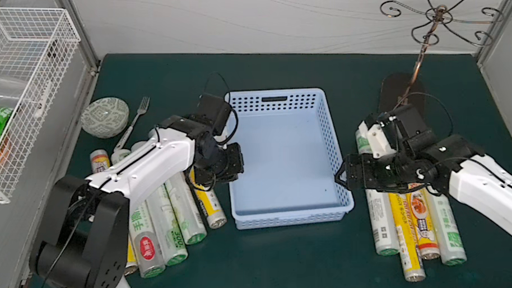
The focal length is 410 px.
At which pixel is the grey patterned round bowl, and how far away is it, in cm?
(102, 117), 106.4 cm
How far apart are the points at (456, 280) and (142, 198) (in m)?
0.67
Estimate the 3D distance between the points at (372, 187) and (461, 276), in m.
0.31
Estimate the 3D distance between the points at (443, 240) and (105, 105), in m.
0.86
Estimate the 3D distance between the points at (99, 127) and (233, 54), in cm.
43.5
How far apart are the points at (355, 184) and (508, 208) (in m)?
0.28
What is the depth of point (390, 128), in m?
0.67
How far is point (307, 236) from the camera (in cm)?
90.2
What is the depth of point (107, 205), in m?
0.46
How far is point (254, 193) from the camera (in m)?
0.94
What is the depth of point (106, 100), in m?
1.06
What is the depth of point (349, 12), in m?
1.19
